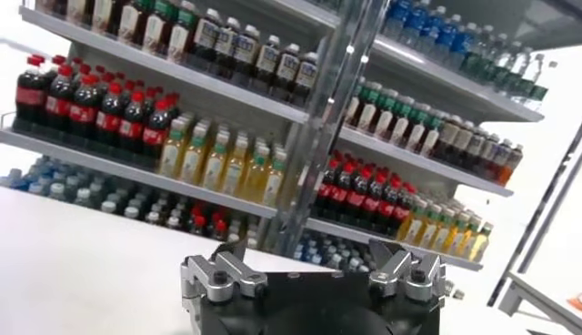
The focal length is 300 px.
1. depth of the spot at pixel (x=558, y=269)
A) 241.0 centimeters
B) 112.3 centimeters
A
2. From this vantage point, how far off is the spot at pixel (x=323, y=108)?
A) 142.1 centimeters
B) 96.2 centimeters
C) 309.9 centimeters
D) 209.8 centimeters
B
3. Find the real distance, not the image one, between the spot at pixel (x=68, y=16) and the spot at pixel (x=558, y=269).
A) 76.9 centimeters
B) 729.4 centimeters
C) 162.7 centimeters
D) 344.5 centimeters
D
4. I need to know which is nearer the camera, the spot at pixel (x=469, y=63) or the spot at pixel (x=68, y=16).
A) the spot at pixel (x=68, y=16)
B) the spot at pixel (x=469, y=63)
A
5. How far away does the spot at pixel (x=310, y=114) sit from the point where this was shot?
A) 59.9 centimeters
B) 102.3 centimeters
B
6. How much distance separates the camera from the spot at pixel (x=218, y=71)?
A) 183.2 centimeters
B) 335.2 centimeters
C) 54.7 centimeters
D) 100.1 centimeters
D
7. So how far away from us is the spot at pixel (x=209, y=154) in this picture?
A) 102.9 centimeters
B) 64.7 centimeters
A
